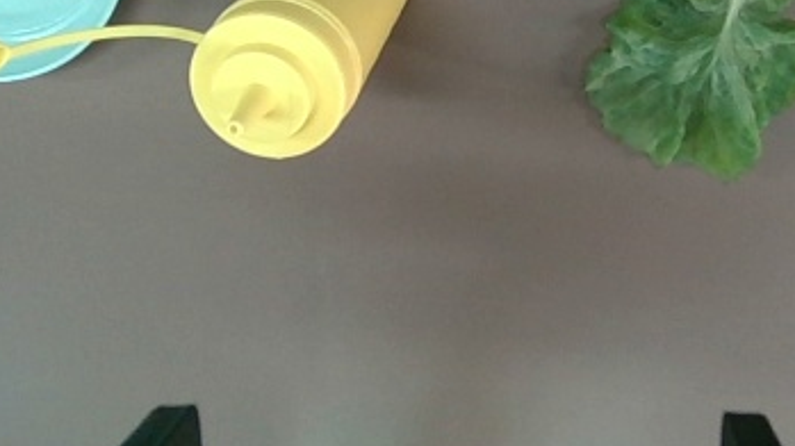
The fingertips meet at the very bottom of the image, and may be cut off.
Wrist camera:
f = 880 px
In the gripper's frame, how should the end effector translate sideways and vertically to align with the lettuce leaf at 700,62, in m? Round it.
Move 0.11 m right and 0.05 m up.
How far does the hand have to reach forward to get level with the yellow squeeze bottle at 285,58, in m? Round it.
Still 0.17 m.
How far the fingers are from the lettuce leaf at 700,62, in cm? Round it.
35 cm in a straight line.
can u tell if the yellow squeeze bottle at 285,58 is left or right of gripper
For the yellow squeeze bottle at 285,58, it's left.
